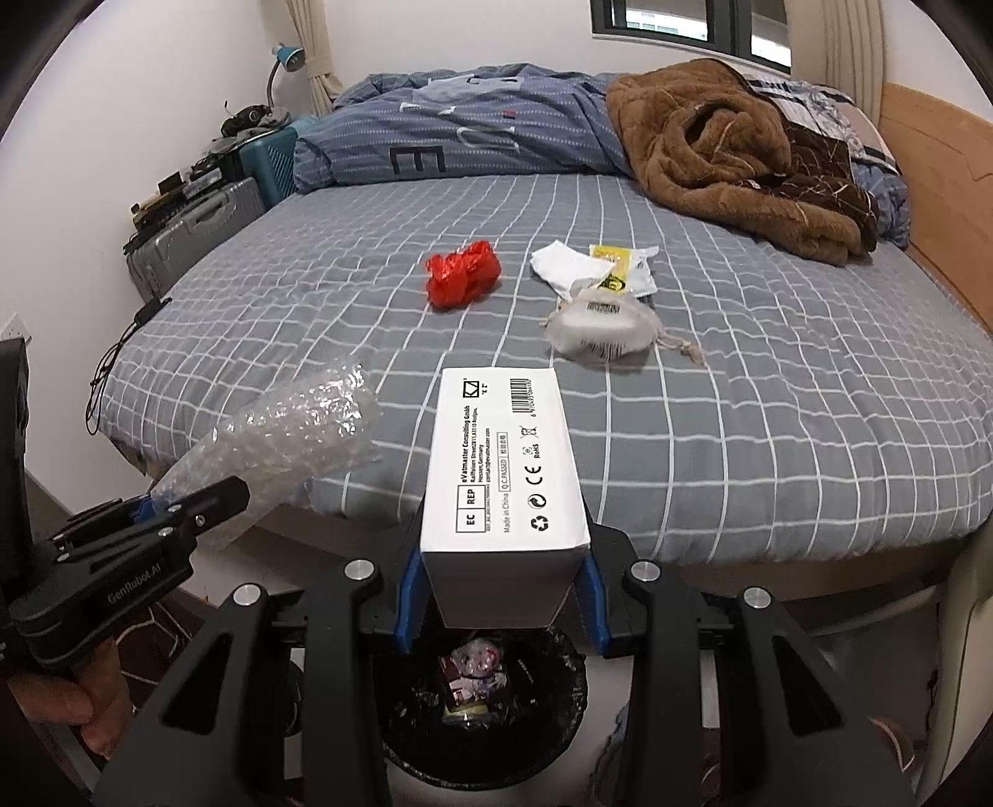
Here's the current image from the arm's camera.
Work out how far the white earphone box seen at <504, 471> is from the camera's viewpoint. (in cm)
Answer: It's about 10.0 centimetres away.
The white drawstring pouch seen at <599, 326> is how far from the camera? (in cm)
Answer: 30.3 centimetres.
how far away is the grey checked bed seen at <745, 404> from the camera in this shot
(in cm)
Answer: 28.6 centimetres or so.
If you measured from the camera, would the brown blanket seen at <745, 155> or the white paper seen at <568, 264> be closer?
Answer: Looks like the white paper.
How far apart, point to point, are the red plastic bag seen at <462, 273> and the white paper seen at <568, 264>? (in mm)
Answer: Roughly 125 millimetres in a straight line.
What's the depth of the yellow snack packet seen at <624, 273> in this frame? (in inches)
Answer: Depth: 16.4 inches.
